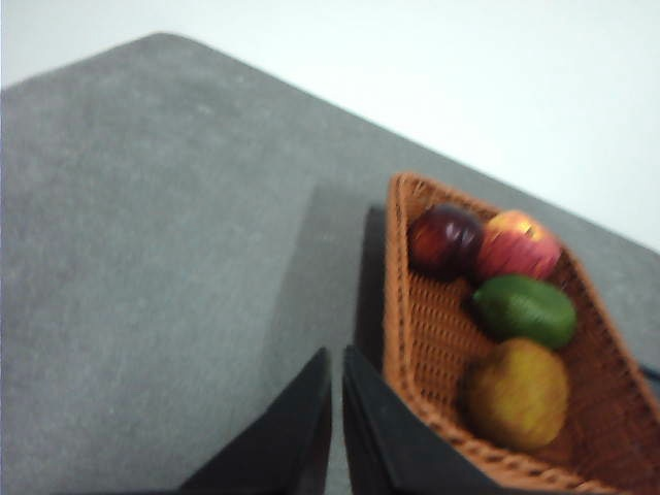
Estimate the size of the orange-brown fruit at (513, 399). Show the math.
Actual size ≈ 6.9 cm
Opposite edges: (493, 441), (540, 346)
Size in pixels = √((540 - 493)² + (441 - 346)²) = 106 px
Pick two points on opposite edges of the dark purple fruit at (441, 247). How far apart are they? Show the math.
Actual size ≈ 6.1 cm
Opposite edges: (431, 275), (456, 207)
Size in pixels = √((456 - 431)² + (275 - 207)²) = 72 px
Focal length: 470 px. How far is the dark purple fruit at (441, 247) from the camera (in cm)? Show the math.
Depth = focal length · actual size / size in pixels = 470 · 6.1 / 72 = 39.8 cm
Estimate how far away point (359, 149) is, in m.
0.62
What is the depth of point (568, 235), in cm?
68.2
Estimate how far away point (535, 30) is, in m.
0.63
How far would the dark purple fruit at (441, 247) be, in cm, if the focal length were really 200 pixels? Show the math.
Depth = focal length · actual size / size in pixels = 200 · 6.1 / 72 = 16.9 cm
